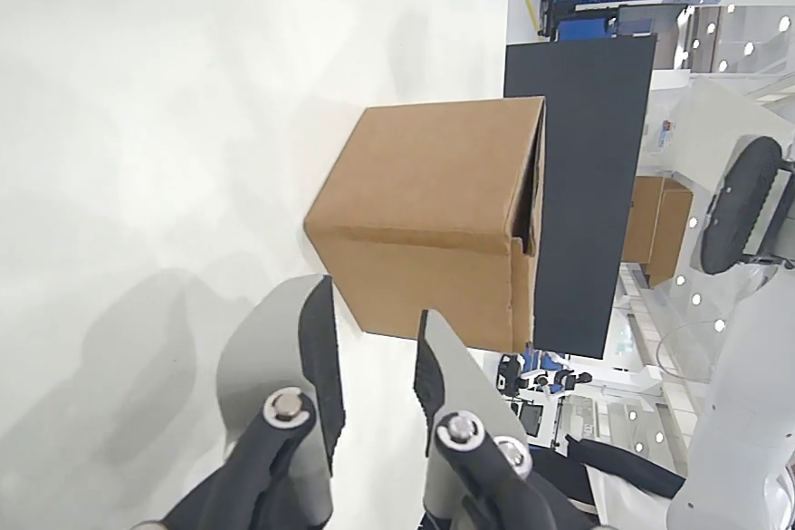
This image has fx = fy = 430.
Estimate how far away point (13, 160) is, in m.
0.081
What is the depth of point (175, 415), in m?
0.126
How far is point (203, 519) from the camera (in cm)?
6.8
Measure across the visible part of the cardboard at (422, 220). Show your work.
True size ≈ 10.1 cm
Opposite edges: (415, 334), (430, 104)
Apparent size = √((430 − 415)² + (334 − 104)²) = 230 px
